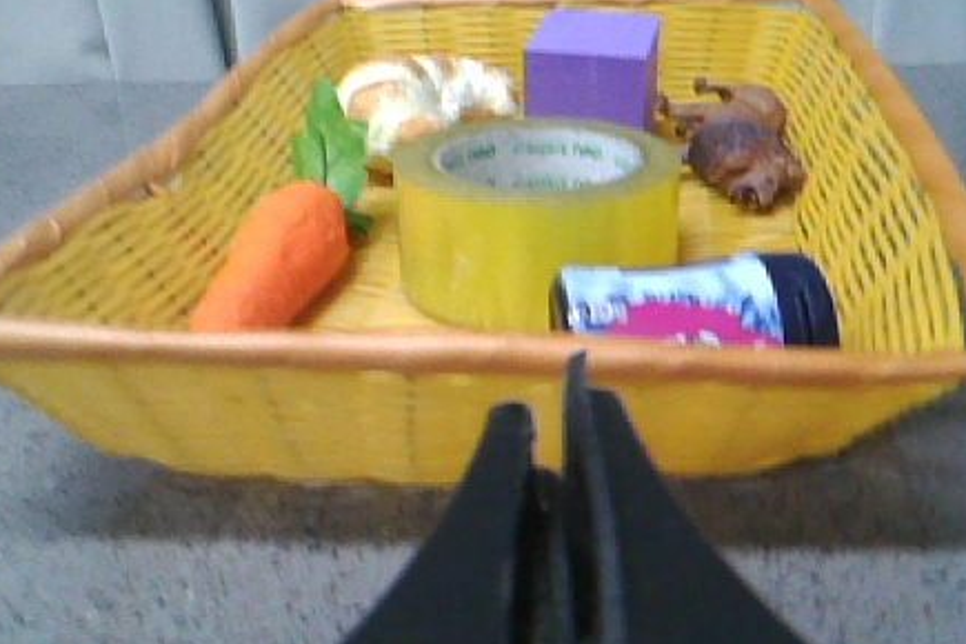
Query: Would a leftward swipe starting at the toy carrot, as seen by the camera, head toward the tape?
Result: No.
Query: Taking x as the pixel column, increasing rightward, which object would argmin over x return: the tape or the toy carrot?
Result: The toy carrot.
